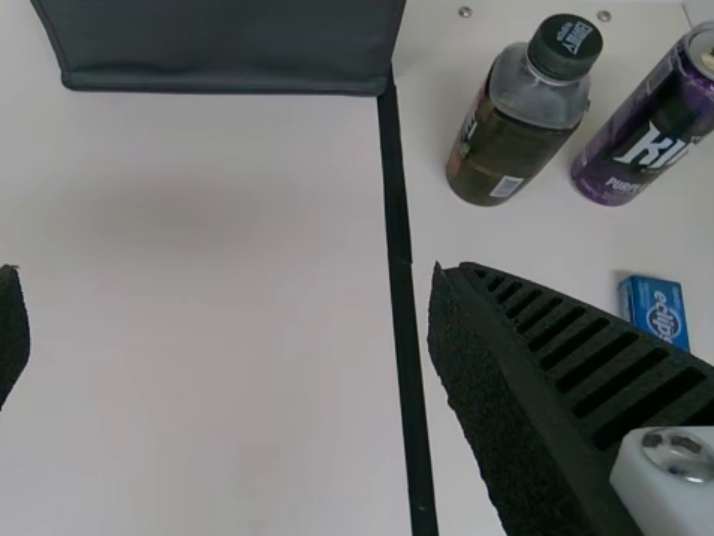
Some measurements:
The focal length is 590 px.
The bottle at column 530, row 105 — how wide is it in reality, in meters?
I'd say 0.065 m.
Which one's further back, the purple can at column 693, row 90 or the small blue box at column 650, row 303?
It's the small blue box.
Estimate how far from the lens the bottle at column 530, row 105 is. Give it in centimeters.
It's roughly 38.3 cm from the lens.
